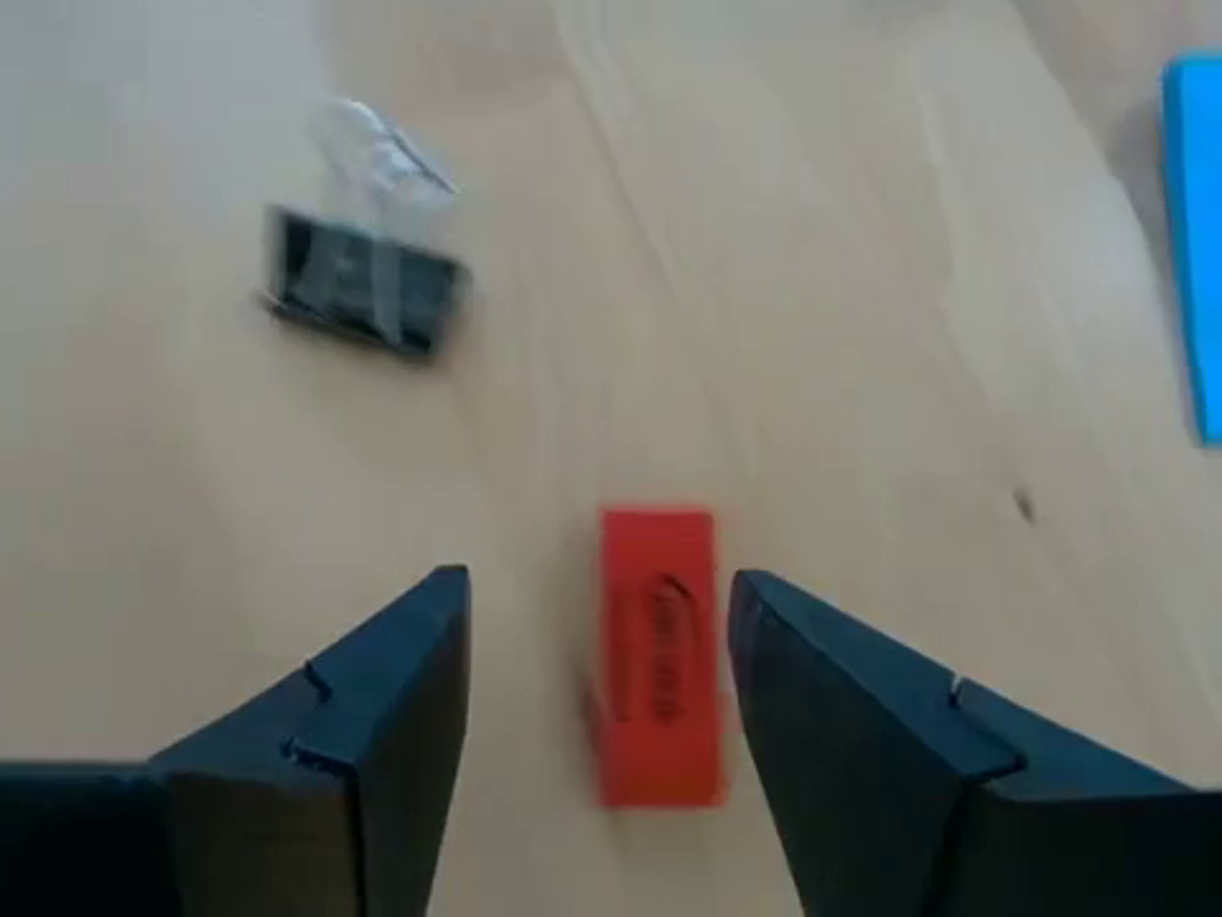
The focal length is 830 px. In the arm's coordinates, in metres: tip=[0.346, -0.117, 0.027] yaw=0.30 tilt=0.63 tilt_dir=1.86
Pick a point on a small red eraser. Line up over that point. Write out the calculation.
Small red eraser: pixel (660, 655)
Going straight down, the gripper lands at: (580, 633)
Offset right in the image ~ 0.012 m
Offset up in the image ~ -0.005 m
Image right, in the arm's axes = (cos(yaw), sin(yaw)) = (cos(0.30), sin(0.30)) = (0.955, 0.296)
Image up, in the arm's axes = (-sin(yaw), cos(yaw)) = (-0.296, 0.955)
Move = offset right * image right + offset up * image up = 0.012 * (0.955, 0.296) + (-0.005) * (-0.296, 0.955) = (0.013, -0.001) m
Goal = tip + move = (0.346, -0.117) + (0.013, -0.001) = (0.359, -0.118) m
Length of the move = sqrt(0.013**2 + (-0.001)**2) = 0.013 m
Lined up before moving (within 0.02 m)? 0.013 < 0.02, so yes
